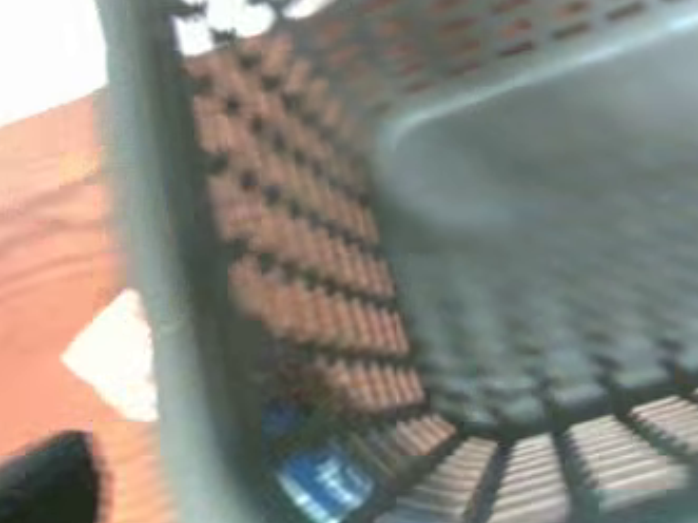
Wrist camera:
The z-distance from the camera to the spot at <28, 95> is 57.7 cm.
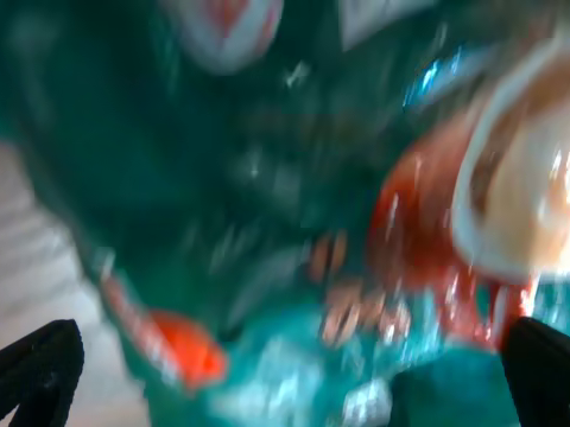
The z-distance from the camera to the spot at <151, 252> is 7.3 cm.
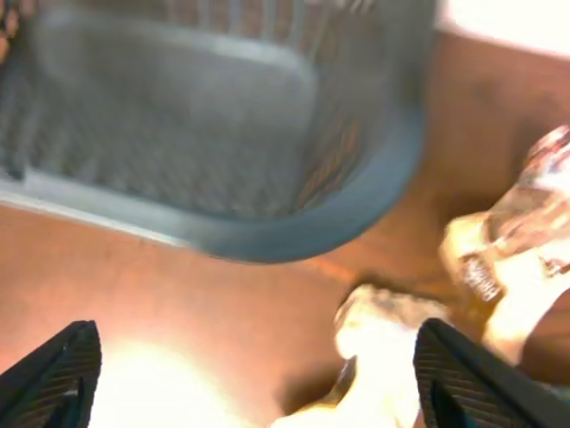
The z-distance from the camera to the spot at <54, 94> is 41.9 cm.
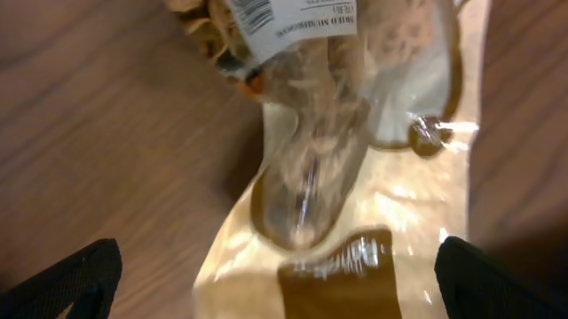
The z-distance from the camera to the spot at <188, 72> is 16.3 cm.
